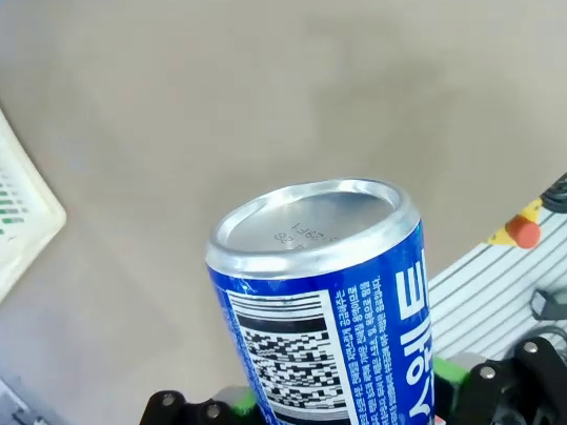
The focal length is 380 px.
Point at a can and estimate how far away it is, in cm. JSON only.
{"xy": [324, 303], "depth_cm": 7.6}
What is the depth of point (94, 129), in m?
0.341
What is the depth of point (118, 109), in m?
0.338
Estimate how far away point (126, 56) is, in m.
0.323
